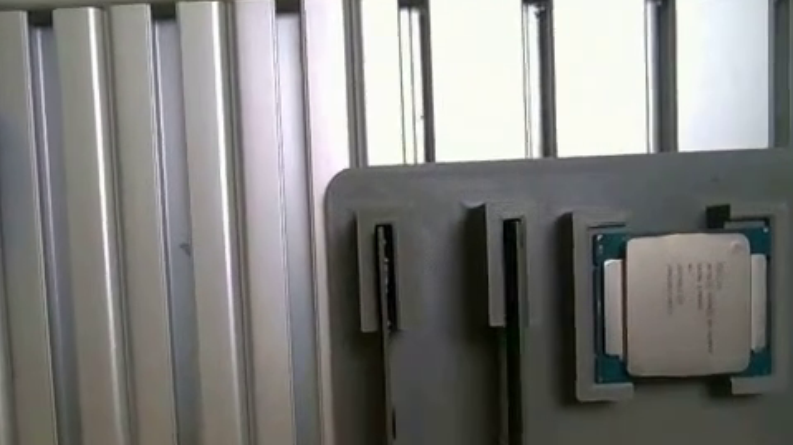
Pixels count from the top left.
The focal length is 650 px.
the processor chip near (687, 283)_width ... 3.8 cm.
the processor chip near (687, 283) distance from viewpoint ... 19.2 cm.
